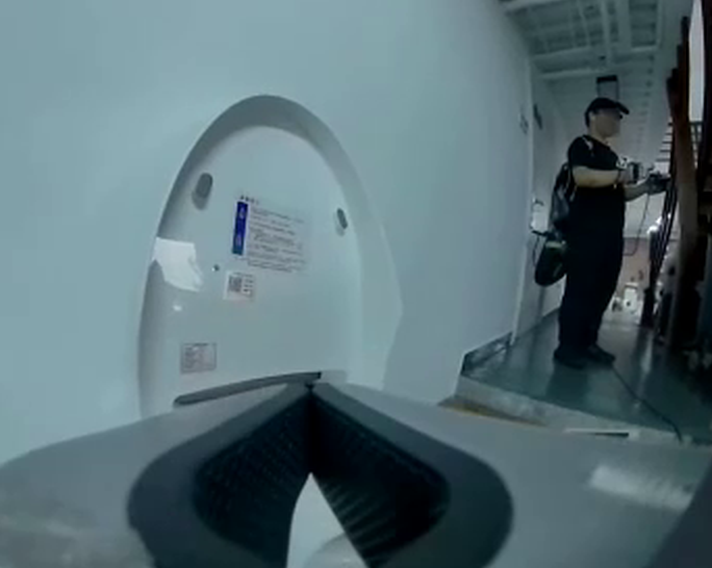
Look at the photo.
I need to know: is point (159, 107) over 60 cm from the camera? no
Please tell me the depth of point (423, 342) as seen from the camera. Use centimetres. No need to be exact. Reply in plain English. Point (423, 342) appears at a camera distance of 105 cm.
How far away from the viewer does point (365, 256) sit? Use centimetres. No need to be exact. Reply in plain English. The distance from the camera to point (365, 256) is 58 cm.
